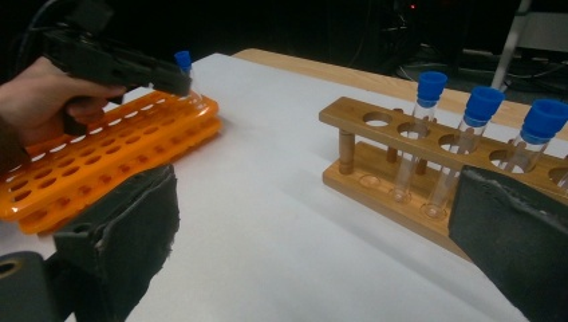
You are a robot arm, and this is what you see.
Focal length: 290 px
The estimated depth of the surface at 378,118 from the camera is 24.1 centimetres.
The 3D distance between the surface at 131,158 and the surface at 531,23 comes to 169.8 centimetres.
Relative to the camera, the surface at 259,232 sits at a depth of 26.6 centimetres.
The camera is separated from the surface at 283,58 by 65.3 centimetres.
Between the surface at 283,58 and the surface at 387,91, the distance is 27.4 centimetres.
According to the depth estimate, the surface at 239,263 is 24.4 centimetres from the camera.
